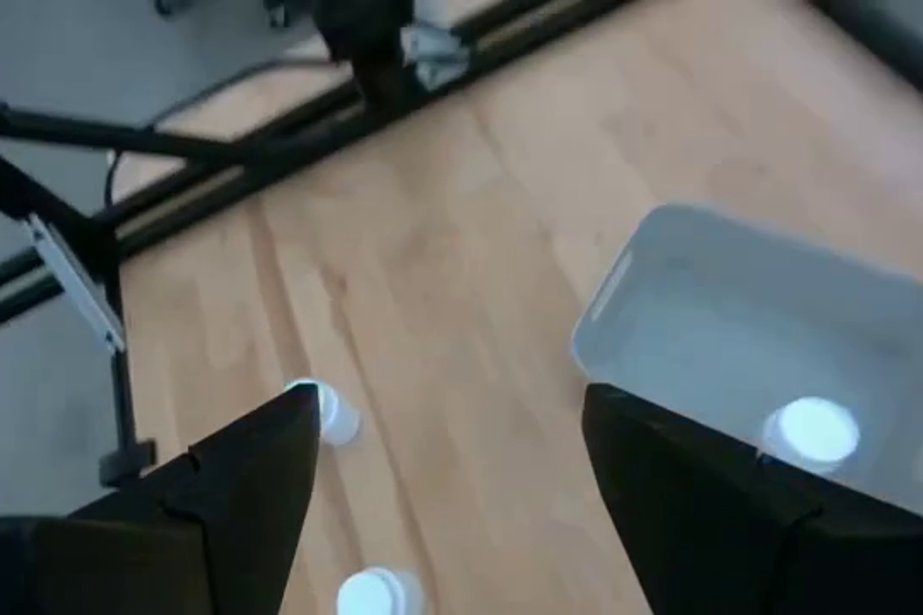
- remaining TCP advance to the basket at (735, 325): 28.1 centimeters
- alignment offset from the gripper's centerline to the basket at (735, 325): 24.1 centimeters right and 9.8 centimeters down
